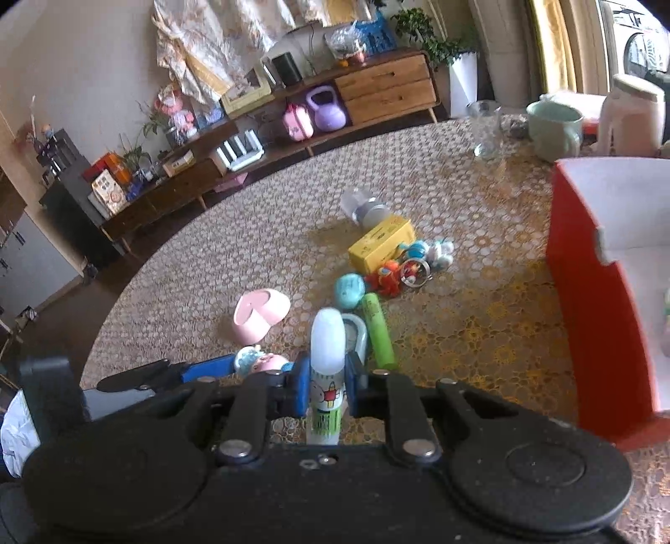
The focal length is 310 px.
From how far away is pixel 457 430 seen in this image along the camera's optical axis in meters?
0.067

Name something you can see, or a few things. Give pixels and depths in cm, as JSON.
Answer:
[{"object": "white-capped glue stick", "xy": [327, 360], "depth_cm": 12.5}]

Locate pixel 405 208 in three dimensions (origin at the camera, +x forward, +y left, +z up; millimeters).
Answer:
(394, -98, 103)

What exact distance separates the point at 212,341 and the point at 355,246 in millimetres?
208

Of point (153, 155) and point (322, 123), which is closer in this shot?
point (322, 123)

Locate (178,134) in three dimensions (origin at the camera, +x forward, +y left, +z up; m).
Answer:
(1.680, 0.986, 0.988)

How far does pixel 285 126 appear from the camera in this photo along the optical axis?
158.1 cm

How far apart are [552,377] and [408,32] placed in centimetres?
187.4

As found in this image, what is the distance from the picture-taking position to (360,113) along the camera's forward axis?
1.501 m

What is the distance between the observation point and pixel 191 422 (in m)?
0.065

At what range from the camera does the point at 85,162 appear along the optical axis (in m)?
1.825

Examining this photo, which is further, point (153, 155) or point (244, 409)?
point (153, 155)

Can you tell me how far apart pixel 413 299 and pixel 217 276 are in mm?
300

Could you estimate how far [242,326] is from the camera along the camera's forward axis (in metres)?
0.329

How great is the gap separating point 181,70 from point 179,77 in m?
0.046

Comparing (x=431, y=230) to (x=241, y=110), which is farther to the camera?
(x=241, y=110)

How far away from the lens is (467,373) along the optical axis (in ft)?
0.743

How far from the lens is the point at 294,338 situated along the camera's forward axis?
321mm
